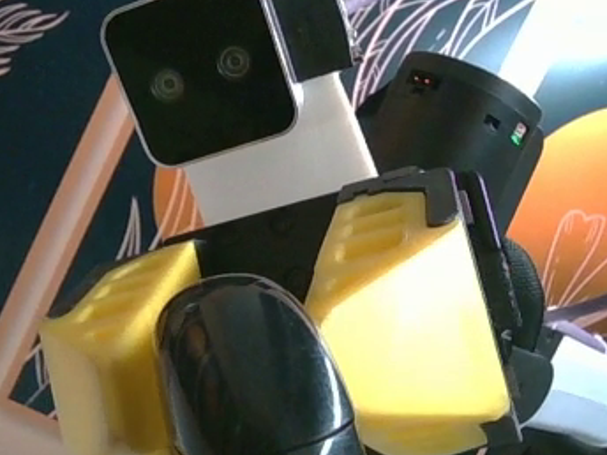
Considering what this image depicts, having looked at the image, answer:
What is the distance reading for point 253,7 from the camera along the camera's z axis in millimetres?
172

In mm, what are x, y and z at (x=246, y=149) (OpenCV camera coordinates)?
(-15, -21, 186)

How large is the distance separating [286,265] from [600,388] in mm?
314

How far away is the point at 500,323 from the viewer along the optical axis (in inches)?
6.88

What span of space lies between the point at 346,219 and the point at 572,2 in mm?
686

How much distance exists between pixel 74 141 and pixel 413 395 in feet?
2.108

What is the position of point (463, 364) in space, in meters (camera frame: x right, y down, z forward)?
(0.025, 0.022, 0.112)

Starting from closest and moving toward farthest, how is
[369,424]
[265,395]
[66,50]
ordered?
[265,395] < [369,424] < [66,50]

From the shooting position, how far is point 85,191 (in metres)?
0.693

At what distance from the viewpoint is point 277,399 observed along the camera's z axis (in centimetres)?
7.2

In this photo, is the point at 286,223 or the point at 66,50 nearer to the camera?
the point at 286,223

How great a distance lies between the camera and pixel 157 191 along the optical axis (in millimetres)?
700

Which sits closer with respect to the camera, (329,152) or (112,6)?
(329,152)

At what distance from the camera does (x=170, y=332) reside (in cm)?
8.1

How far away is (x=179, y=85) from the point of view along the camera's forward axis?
0.180 meters

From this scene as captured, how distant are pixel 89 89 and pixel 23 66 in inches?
2.62

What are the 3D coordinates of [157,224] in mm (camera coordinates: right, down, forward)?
(-148, -2, 703)

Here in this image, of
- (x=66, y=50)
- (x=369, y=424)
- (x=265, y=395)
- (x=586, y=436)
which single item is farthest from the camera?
(x=66, y=50)

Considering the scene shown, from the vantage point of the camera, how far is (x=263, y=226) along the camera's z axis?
0.590 feet

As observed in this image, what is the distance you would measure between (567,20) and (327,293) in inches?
28.27

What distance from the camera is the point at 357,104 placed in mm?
716

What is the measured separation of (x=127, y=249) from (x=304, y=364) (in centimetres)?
65.1

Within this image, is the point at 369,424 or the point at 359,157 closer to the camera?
the point at 369,424
